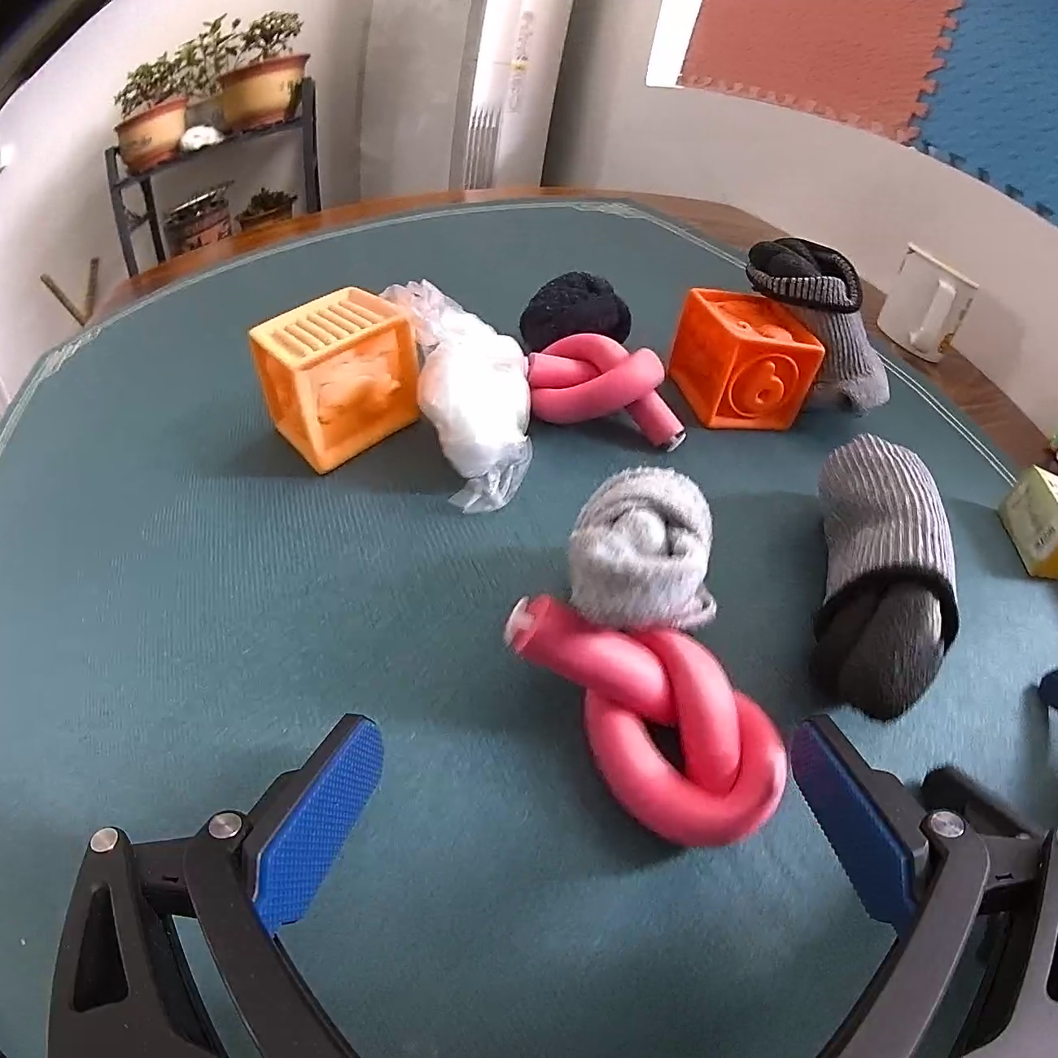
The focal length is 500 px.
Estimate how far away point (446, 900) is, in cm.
10.3
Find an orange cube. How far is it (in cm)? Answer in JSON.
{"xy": [745, 367], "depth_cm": 19.9}
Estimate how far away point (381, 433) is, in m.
0.19
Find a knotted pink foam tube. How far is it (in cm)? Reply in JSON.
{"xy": [672, 724], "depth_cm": 12.6}
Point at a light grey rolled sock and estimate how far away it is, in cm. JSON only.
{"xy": [639, 546], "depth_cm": 11.0}
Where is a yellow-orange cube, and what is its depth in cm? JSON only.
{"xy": [334, 374], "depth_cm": 15.8}
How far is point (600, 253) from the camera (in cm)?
36.7
